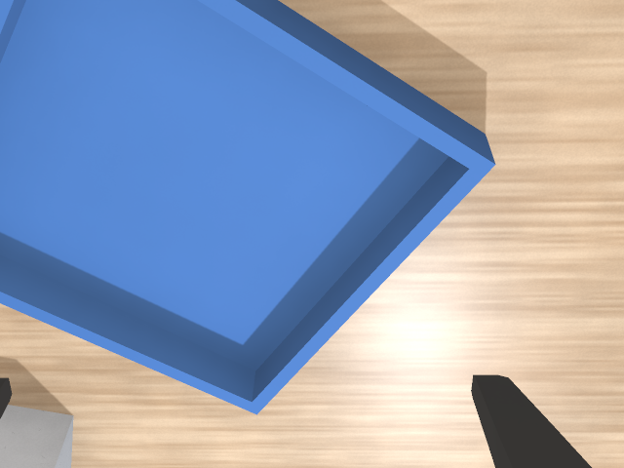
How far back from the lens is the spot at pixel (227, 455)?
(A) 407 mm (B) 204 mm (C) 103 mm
A
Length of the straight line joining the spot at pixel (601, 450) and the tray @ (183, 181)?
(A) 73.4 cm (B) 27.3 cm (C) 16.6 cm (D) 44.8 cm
B
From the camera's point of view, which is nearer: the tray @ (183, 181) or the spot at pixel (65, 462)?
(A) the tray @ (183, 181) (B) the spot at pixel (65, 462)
A
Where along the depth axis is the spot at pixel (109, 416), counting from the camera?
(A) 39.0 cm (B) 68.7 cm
A
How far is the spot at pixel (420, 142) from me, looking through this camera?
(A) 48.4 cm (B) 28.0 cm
B
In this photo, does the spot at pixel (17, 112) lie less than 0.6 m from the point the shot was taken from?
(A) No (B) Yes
B
